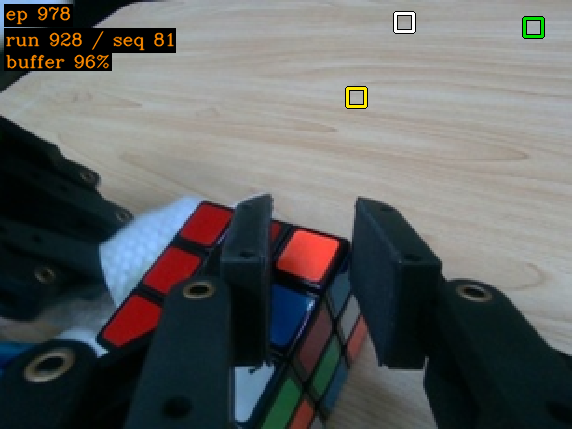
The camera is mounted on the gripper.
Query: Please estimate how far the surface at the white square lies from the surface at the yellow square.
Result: Approximately 9.6 cm
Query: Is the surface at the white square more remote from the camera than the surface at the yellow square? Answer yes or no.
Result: Yes
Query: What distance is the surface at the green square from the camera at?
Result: Approximately 24.9 cm
